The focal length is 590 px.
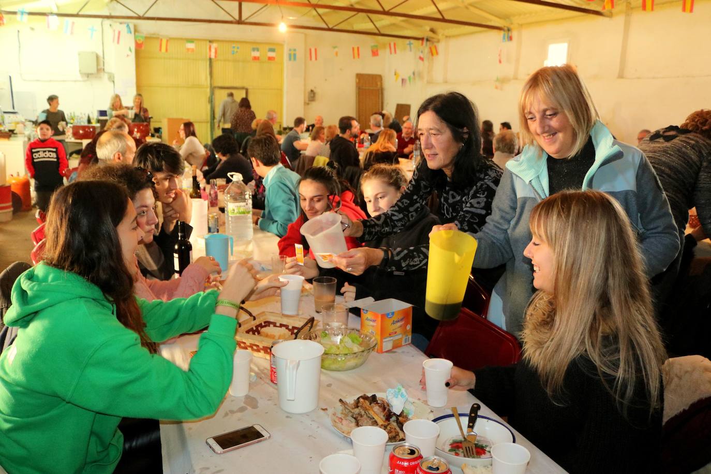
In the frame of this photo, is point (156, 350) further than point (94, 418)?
Yes

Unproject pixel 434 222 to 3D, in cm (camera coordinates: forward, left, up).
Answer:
(283, -38, 7)

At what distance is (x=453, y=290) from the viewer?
1.96 metres

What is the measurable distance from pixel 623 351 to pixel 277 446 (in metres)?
0.89

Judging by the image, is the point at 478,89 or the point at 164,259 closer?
the point at 164,259

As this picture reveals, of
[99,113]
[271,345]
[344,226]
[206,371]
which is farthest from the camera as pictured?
[99,113]

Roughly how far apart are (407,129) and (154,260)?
319 inches

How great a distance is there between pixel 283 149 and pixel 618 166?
769 cm

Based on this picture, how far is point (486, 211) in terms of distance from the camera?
248 centimetres

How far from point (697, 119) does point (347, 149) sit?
4.34m

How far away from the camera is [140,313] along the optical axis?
1.78 meters

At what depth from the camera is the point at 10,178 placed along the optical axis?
876 centimetres

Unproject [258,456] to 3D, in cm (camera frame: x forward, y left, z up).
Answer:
(137, 23, -52)

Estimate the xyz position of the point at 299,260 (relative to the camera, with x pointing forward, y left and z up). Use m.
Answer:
(2.79, 0.26, -0.11)

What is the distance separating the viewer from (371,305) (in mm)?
2137

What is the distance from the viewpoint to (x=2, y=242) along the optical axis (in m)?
6.76

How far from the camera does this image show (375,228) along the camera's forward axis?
2.80 meters

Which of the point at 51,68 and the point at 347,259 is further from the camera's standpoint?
the point at 51,68

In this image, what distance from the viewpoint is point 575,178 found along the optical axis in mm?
2213

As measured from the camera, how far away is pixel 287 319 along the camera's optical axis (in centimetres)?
222

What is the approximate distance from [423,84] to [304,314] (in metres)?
14.8

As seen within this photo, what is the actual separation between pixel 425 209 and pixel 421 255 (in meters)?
0.54

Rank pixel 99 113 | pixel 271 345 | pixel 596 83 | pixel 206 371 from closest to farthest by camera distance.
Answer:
pixel 206 371, pixel 271 345, pixel 596 83, pixel 99 113
